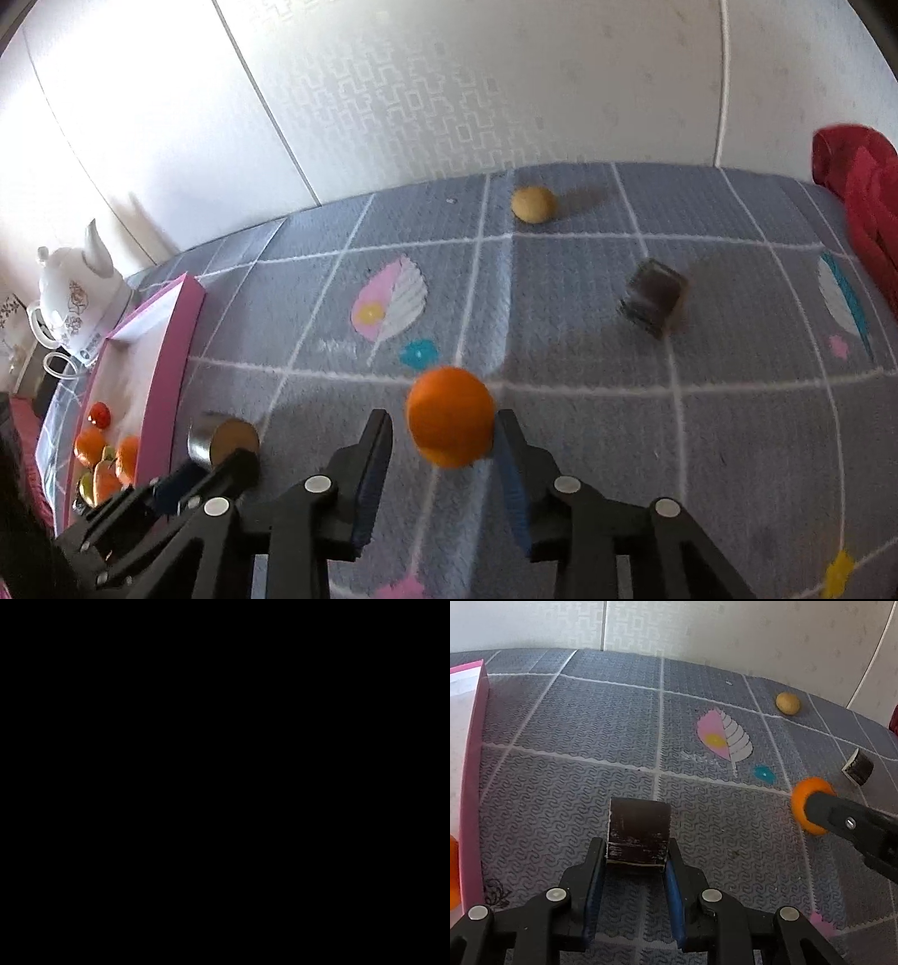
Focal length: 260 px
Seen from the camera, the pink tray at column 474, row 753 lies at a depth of 5.0 inches.
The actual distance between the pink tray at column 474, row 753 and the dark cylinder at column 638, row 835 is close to 4.7 inches.
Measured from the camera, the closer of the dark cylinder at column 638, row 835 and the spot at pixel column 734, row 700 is the dark cylinder at column 638, row 835.
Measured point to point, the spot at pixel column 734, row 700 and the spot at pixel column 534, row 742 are 7.9 inches apart.
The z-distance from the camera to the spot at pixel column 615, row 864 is 4.1 inches.
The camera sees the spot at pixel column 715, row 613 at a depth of 10.2 inches.
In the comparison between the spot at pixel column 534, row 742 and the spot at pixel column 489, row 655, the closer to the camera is the spot at pixel column 534, row 742.
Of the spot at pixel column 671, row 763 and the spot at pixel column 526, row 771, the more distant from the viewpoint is the spot at pixel column 671, row 763.
